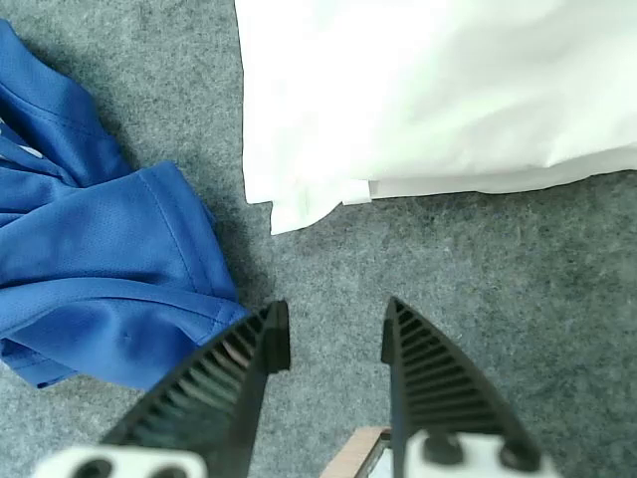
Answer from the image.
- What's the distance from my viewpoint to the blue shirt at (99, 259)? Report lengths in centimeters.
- 19.8 cm
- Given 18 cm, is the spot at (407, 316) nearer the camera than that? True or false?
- true
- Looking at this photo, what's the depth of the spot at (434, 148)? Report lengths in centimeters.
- 19.2 cm
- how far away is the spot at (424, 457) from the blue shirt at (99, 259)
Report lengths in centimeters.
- 17.1 cm
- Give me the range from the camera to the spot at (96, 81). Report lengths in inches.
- 9.4 in
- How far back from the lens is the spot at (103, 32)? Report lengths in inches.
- 9.3 in
